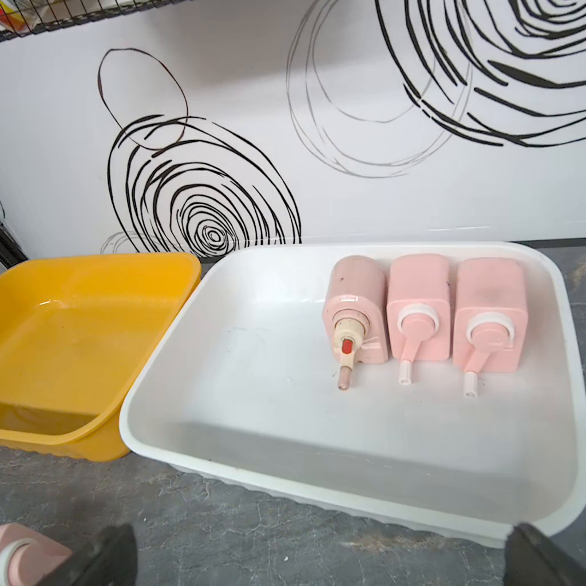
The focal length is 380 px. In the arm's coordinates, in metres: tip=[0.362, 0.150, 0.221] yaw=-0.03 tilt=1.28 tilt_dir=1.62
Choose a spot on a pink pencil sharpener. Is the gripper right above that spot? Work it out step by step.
Pink pencil sharpener: pixel (354, 315)
Spot straight below the gripper: below the picture
Gap right in the picture ≈ -0.002 m
Gap up in the picture ≈ 0.212 m
Picture right, in the arm's axes = (cos(yaw), sin(yaw)) = (cos(-0.03), sin(-0.03)) = (1.000, -0.030)
Picture up, in the arm's axes = (-sin(yaw), cos(yaw)) = (0.030, 1.000)
Move = gap right × picture right + gap up × picture up = -0.002 × (1.000, -0.030) + 0.212 × (0.030, 1.000) = (0.004, 0.212) m
Goal = tip + move = (0.362, 0.150) + (0.004, 0.212) = (0.366, 0.362) m
Length of the move = √(0.004² + 0.212²) = 0.212 m
Lined up (within 0.02 m)? 0.212 ≥ 0.02, so no
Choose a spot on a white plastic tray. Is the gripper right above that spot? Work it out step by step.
White plastic tray: pixel (415, 456)
Spot straight below the gripper: below the picture
Gap right in the picture ≈ 0.028 m
Gap up in the picture ≈ 0.128 m
Picture right, in the arm's axes = (cos(yaw), sin(yaw)) = (cos(-0.03), sin(-0.03)) = (1.000, -0.030)
Picture up, in the arm's axes = (-sin(yaw), cos(yaw)) = (0.030, 1.000)
Move = gap right × picture right + gap up × picture up = 0.028 × (1.000, -0.030) + 0.128 × (0.030, 1.000) = (0.032, 0.127) m
Goal = tip + move = (0.362, 0.150) + (0.032, 0.127) = (0.394, 0.277) m
Length of the move = √(0.032² + 0.127²) = 0.131 m
Lined up (within 0.02 m)? 0.131 ≥ 0.02, so no
